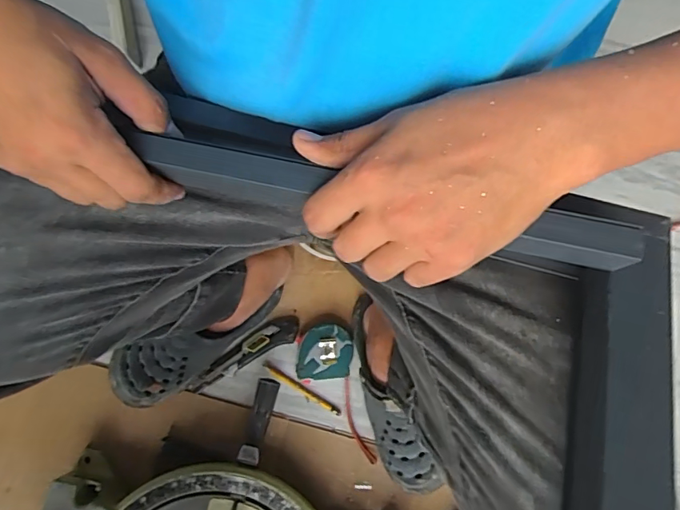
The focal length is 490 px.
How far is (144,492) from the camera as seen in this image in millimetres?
607

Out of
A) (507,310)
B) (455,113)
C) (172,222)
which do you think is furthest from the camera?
(172,222)

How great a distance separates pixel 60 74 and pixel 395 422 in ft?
1.778

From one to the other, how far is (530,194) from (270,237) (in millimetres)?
236

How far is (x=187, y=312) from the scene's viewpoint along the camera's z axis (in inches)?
20.97

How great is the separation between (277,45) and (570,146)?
155mm

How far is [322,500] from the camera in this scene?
674 millimetres

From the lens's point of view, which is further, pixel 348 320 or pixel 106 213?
pixel 348 320

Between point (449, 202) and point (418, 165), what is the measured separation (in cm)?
2.2

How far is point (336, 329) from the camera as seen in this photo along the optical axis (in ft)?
2.291

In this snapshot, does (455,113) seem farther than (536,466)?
No

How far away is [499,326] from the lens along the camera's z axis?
1.075 feet

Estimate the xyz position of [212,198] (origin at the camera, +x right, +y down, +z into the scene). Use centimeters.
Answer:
(-9.8, -4.3, 37.7)

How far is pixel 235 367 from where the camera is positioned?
27.86 inches

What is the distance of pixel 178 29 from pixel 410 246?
0.667 ft

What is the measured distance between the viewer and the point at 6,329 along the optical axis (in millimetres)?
330

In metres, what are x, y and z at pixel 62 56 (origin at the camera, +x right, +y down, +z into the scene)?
(-0.138, -0.099, 0.243)

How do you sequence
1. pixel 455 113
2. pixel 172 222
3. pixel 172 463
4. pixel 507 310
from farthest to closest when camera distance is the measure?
pixel 172 463 > pixel 172 222 > pixel 507 310 > pixel 455 113

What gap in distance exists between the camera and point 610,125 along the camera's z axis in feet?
0.705

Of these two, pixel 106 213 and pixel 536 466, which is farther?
pixel 106 213

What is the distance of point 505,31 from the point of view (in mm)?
220

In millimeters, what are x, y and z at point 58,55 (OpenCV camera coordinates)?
(-140, -99, 242)

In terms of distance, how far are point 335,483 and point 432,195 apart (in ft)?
1.891
